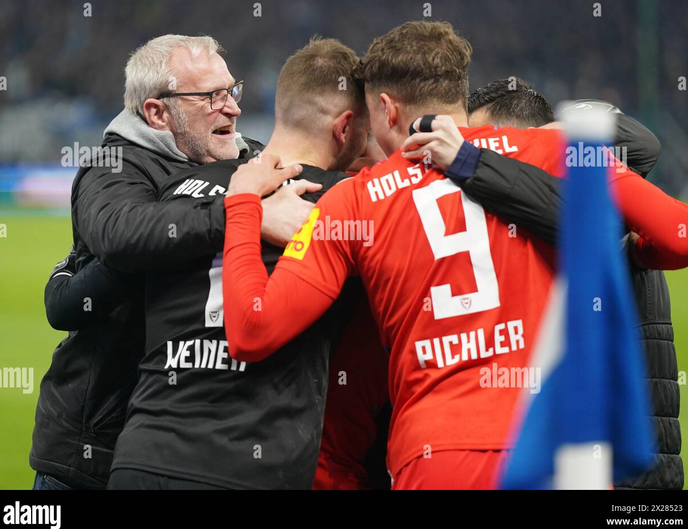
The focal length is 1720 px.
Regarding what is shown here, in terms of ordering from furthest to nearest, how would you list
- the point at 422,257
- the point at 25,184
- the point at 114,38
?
1. the point at 114,38
2. the point at 25,184
3. the point at 422,257

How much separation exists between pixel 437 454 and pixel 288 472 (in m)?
0.43

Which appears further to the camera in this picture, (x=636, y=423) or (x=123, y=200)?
(x=123, y=200)

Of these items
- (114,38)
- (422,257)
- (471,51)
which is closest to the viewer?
(422,257)

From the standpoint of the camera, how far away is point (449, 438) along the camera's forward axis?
398 centimetres

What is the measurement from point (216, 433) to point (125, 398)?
1.01 meters

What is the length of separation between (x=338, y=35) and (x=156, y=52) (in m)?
37.5

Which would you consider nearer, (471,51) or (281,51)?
(471,51)

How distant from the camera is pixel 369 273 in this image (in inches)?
168

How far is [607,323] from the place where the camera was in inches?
109

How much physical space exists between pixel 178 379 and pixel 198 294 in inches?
8.9

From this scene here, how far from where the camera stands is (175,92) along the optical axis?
530 centimetres

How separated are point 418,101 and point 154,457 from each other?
3.80ft

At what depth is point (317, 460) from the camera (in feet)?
14.7

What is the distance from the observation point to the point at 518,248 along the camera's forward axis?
13.6ft

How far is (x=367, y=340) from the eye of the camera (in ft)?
16.4

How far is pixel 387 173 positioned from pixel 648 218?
0.66 meters

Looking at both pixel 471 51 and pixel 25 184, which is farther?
pixel 25 184

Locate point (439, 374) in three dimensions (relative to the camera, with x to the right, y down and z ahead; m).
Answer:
(0.23, 0.26, 4.09)

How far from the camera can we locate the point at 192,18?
147 ft

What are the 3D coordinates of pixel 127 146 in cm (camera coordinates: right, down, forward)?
(-65, -35, 519)

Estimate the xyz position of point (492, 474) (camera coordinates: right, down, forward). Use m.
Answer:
(0.34, 0.48, 3.94)

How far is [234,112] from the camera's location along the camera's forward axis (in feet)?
17.9
